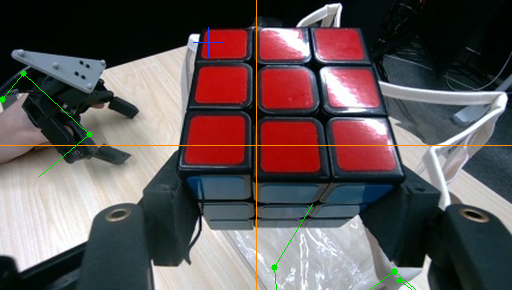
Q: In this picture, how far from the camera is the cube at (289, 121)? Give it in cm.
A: 8
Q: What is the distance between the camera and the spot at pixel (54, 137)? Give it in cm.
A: 31
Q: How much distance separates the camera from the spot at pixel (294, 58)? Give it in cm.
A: 9
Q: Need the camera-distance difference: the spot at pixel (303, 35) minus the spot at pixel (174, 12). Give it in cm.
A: -107
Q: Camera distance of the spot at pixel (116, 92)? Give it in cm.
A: 46
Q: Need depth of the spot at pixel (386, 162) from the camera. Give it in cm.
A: 7
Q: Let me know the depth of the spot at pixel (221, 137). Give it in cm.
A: 7
